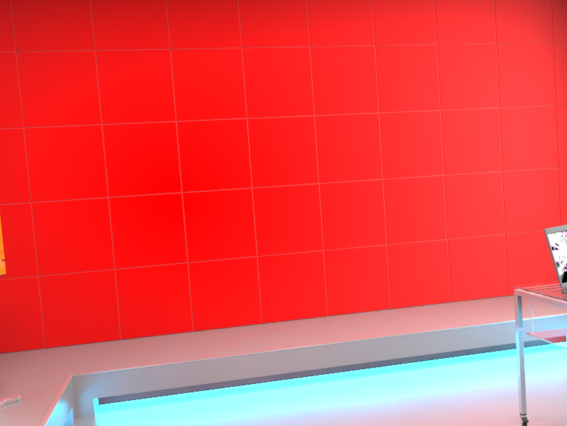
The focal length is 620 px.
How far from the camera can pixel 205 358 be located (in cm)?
370

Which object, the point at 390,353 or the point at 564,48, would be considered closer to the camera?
the point at 390,353

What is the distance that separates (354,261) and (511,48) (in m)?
2.09

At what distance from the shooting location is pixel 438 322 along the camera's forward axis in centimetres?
417

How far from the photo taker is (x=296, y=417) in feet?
10.8

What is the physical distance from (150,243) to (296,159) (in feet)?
3.98

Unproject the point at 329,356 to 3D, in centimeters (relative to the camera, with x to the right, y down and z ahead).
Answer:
(29, 89, 383)

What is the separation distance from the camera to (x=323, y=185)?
4.62 meters

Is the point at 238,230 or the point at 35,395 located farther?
the point at 238,230

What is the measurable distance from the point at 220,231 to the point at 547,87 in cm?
285

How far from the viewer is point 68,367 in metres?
3.75

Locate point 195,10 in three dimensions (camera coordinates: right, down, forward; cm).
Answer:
(-61, -142, 443)

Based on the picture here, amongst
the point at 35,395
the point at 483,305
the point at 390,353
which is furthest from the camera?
the point at 483,305

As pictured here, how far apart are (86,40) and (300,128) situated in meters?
1.58

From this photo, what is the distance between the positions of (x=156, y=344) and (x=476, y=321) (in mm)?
2151

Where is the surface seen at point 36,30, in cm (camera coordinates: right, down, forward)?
(-164, -121, 425)

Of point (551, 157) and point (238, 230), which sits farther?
point (551, 157)

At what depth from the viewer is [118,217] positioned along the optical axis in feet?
14.3

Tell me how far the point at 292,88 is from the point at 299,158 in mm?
510

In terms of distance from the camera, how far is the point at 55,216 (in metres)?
4.30

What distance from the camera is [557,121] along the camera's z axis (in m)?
4.95

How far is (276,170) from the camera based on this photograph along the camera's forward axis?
4555 millimetres

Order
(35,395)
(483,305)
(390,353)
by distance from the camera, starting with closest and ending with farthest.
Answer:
(35,395) → (390,353) → (483,305)
